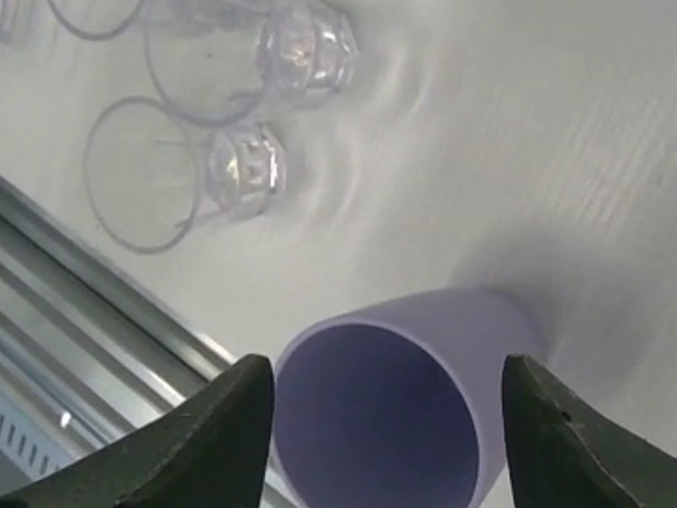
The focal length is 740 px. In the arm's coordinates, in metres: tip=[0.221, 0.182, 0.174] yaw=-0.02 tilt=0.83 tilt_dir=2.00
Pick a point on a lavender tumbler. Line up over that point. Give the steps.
Lavender tumbler: pixel (390, 426)
Going straight down, the gripper lands at: (567, 265)
Offset right in the image: about -0.053 m
Offset up in the image: about -0.059 m
Image right, in the arm's axes = (cos(yaw), sin(yaw)) = (cos(-0.02), sin(-0.02)) = (1.000, -0.020)
Image up, in the arm's axes = (-sin(yaw), cos(yaw)) = (0.020, 1.000)
Move = offset right * image right + offset up * image up = -0.053 * (1.000, -0.020) + (-0.059) * (0.020, 1.000) = (-0.054, -0.058) m
Goal = tip + move = (0.221, 0.182) + (-0.054, -0.058) = (0.167, 0.124) m
Length of the move = sqrt((-0.054)^2 + (-0.058)^2) = 0.079 m
Lined up already (within 0.02 m)? 0.079 >= 0.02, so no
